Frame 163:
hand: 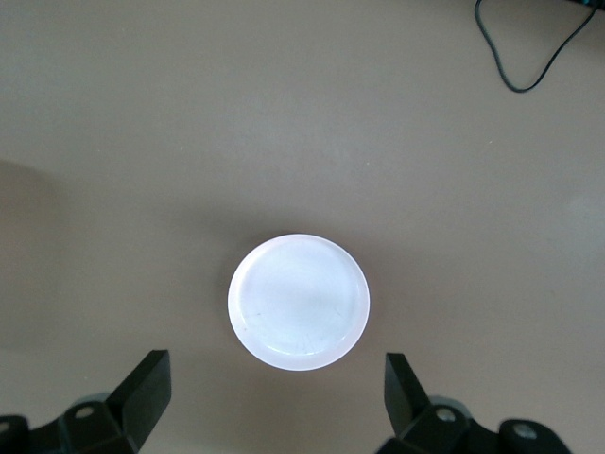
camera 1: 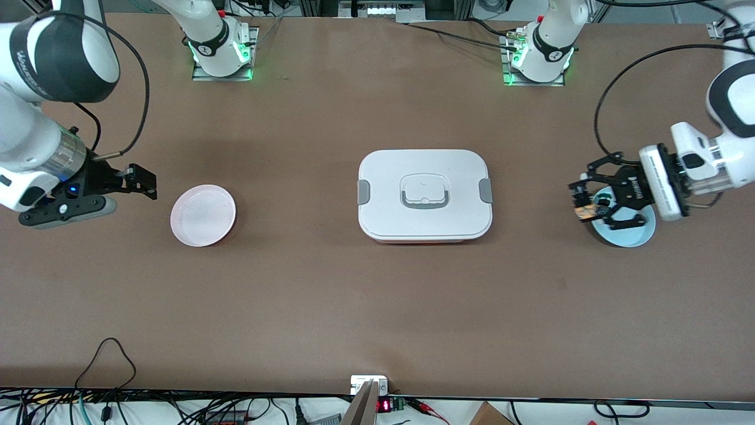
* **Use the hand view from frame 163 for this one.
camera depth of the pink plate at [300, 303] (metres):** 0.489
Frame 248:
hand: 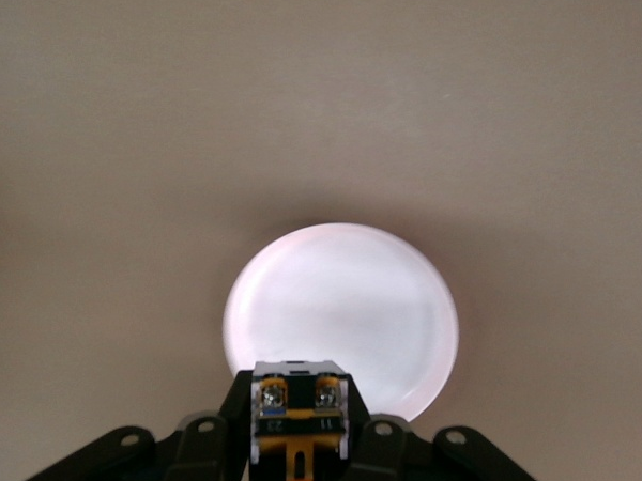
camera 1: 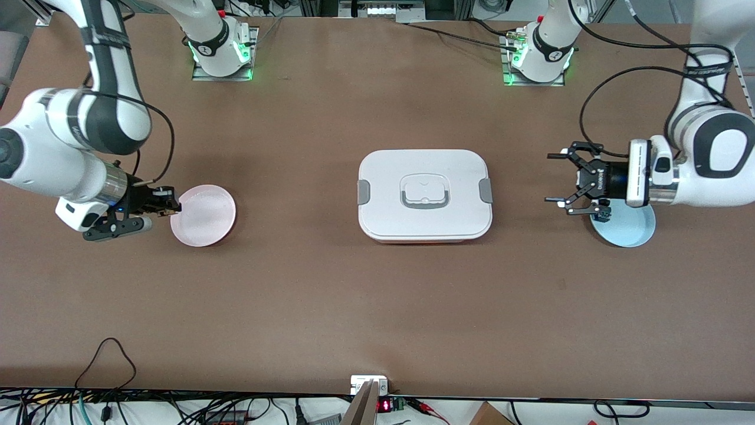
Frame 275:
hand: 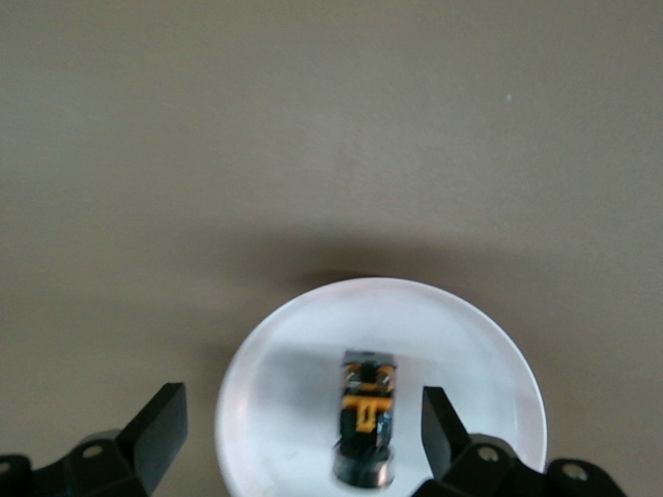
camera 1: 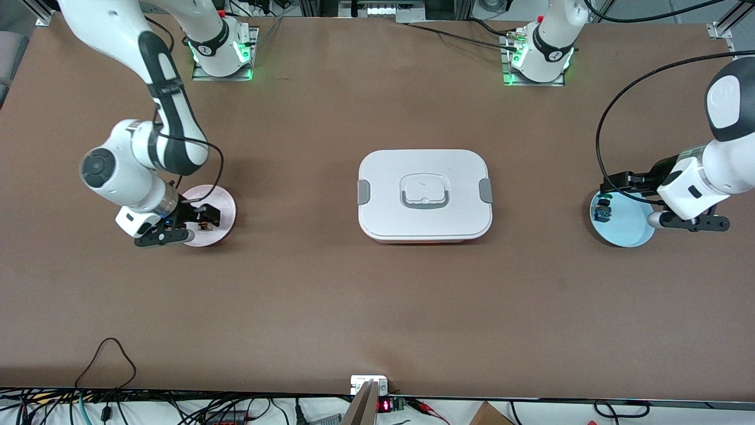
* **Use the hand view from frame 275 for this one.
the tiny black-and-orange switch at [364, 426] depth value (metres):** 0.204
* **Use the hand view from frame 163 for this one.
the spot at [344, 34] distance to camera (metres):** 0.456
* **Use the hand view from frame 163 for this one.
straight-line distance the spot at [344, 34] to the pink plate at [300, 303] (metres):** 0.349
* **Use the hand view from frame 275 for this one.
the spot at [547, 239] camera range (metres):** 0.224
